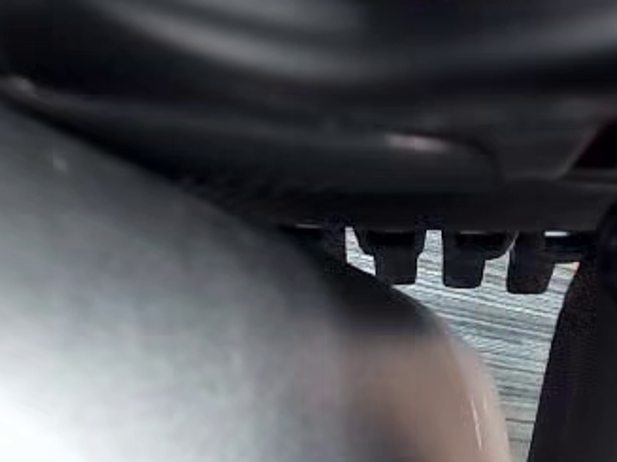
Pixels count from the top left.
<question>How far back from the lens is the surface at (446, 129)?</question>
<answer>5.1 centimeters or so.</answer>
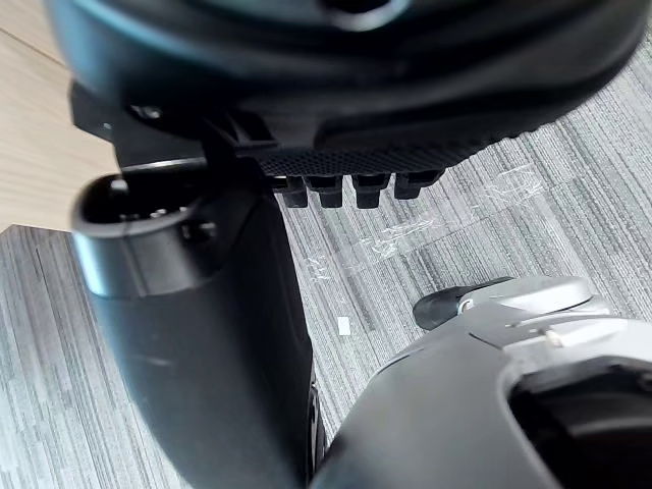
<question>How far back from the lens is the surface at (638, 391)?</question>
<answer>6.6 centimeters or so.</answer>
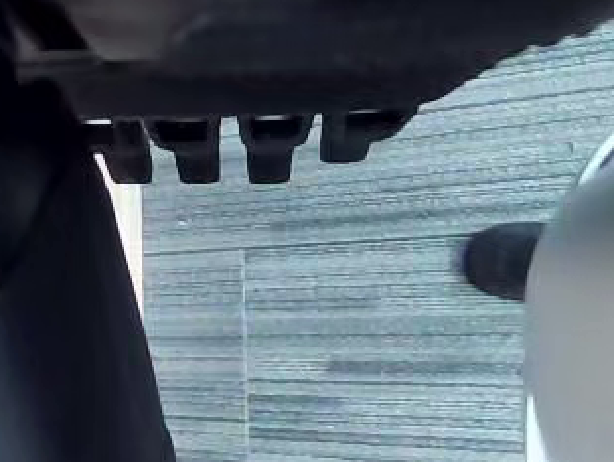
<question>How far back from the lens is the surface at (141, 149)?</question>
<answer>10.9 centimeters or so.</answer>
